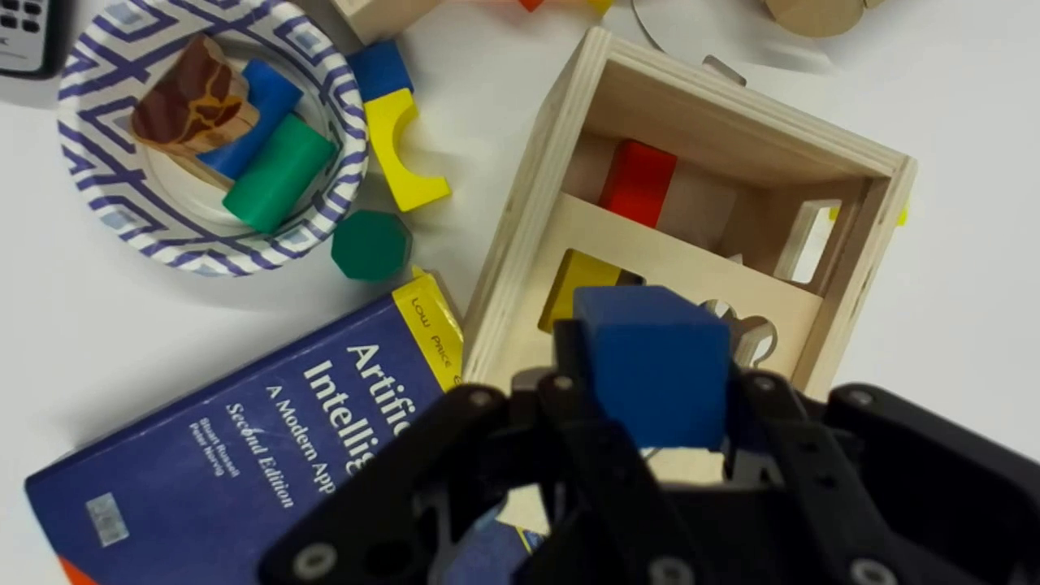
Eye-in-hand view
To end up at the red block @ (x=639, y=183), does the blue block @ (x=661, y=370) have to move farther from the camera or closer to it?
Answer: farther
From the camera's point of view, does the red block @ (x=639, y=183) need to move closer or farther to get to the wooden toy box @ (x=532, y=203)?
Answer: closer
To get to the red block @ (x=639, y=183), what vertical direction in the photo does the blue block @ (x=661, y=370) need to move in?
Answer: up
